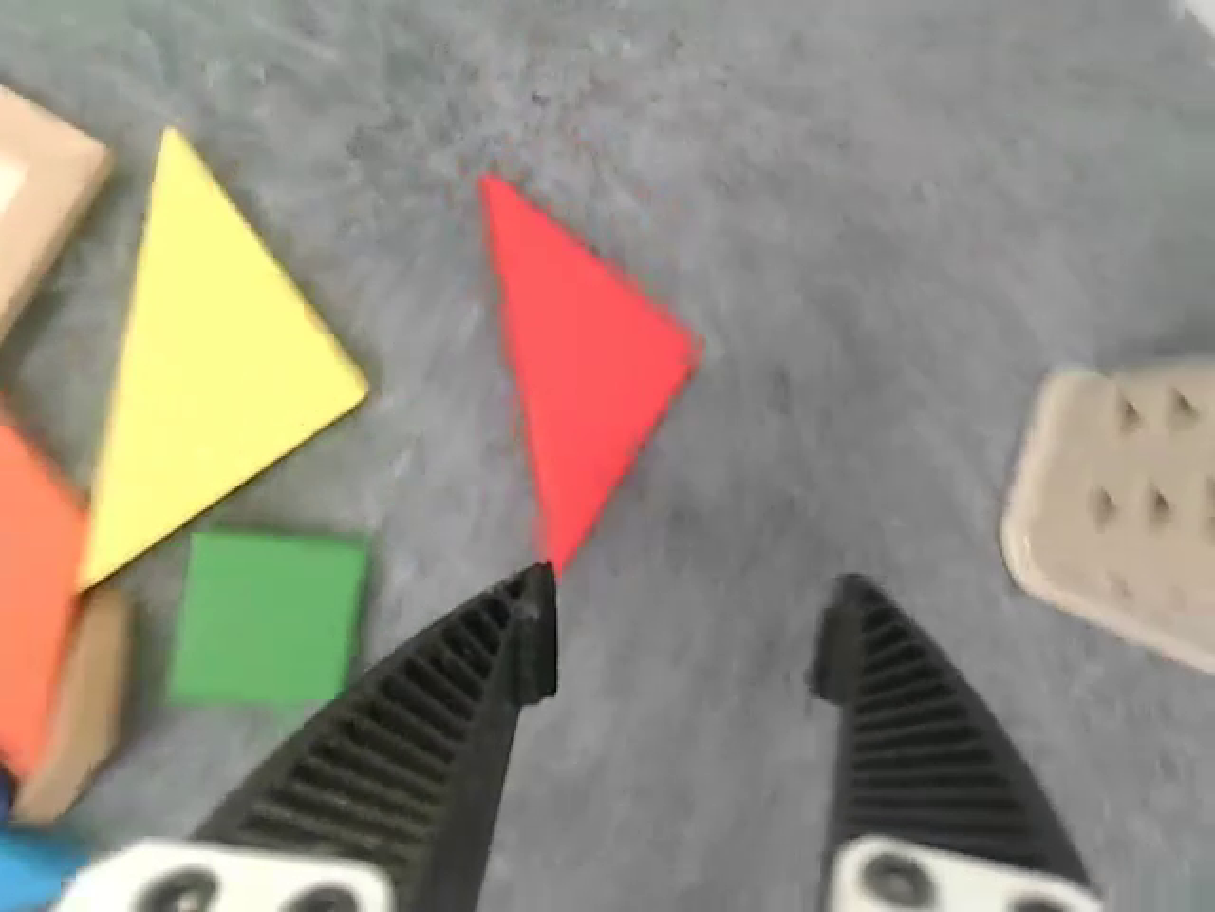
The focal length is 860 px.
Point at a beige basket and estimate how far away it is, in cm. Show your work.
Position in the image: (1119, 512)
Endpoints: (1106, 373), (1106, 627)
Size in the image = 627 - 373 = 254 px
Real size ≈ 7.3 cm
Distance = focal length · real size / size in the image = 860 · 7.3 / 254 = 24.7 cm
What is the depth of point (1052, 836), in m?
0.080
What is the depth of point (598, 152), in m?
0.224
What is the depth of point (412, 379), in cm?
20.7
